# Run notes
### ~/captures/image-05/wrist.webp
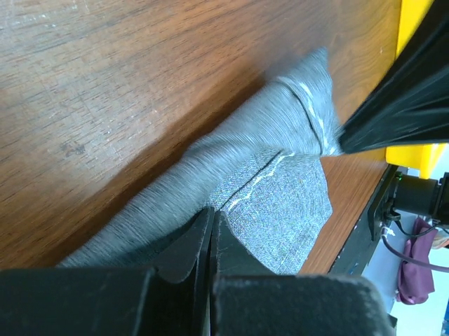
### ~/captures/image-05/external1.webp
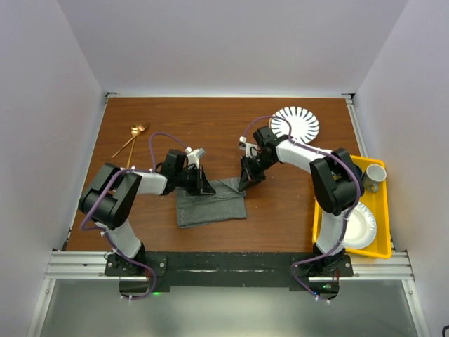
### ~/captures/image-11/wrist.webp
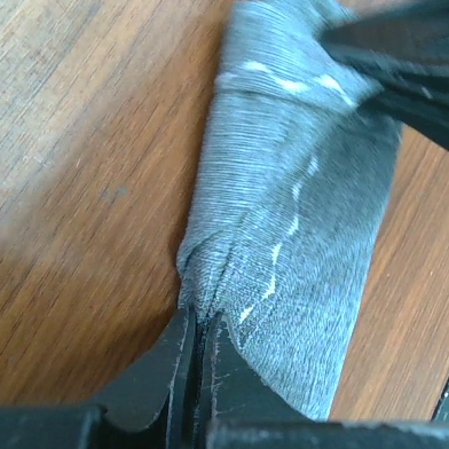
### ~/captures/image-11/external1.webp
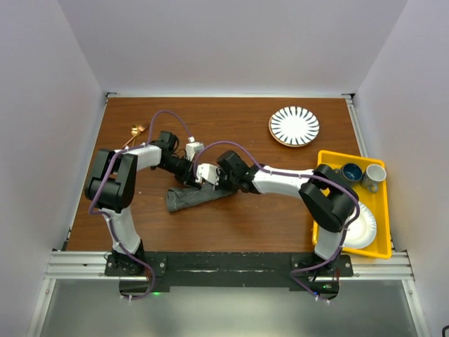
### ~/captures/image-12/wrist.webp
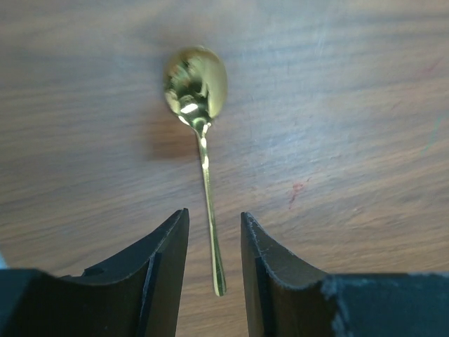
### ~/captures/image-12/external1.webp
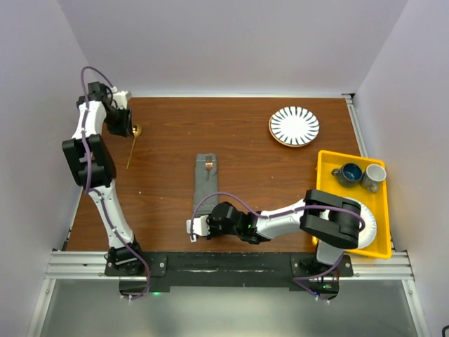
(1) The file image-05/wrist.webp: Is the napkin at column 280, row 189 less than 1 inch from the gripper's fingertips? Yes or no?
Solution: No.
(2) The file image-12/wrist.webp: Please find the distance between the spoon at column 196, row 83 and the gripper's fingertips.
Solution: Close to 3.0 inches.
